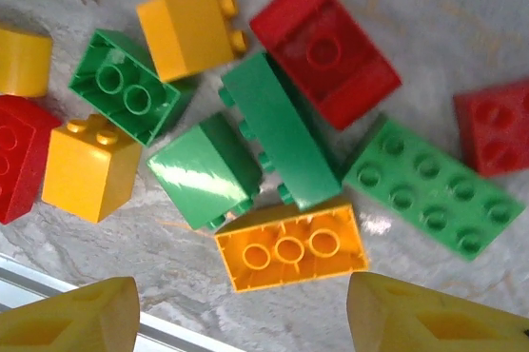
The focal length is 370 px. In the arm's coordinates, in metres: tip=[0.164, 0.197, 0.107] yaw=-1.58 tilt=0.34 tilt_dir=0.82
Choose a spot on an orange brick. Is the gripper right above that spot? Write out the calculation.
Orange brick: at (288, 248)
Where the gripper would land: (283, 202)
Gap right in the picture ≈ 0.001 m
Gap up in the picture ≈ -0.027 m
Picture right, in the arm's axes = (cos(yaw), sin(yaw)) = (cos(-1.58), sin(-1.58)) = (-0.009, -1.000)
Picture up, in the arm's axes = (-sin(yaw), cos(yaw)) = (1.000, -0.009)
Move = gap right × picture right + gap up × picture up = 0.001 × (-0.009, -1.000) + (-0.027) × (1.000, -0.009) = (-0.027, -0.001) m
Goal = tip + move = (0.164, 0.197) + (-0.027, -0.001) = (0.137, 0.196) m
Length of the move = √((-0.027)² + (-0.001)²) = 0.027 m
Lined up (within 0.02 m)? 0.027 ≥ 0.02, so no
